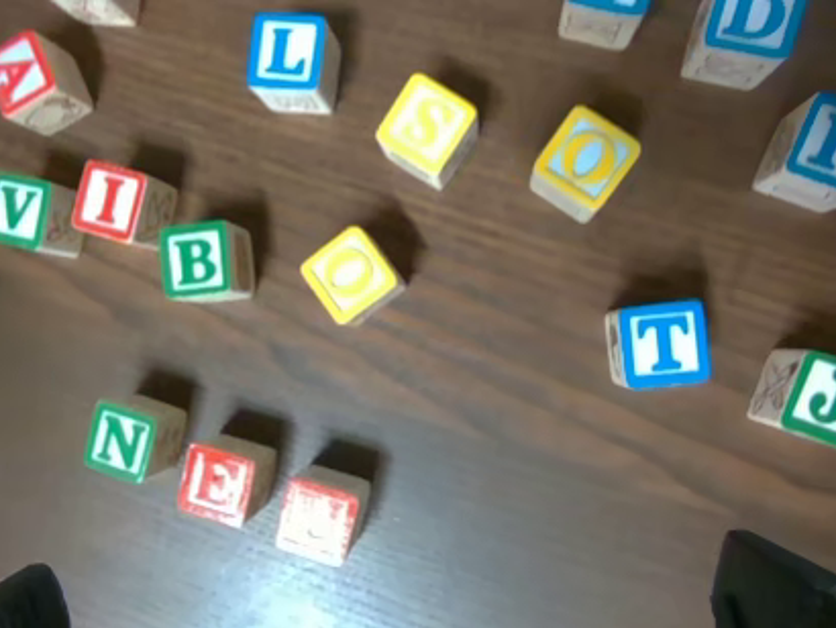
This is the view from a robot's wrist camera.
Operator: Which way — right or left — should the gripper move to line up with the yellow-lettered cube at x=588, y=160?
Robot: right
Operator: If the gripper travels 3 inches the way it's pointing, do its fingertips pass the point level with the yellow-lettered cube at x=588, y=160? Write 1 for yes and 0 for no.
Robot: 0
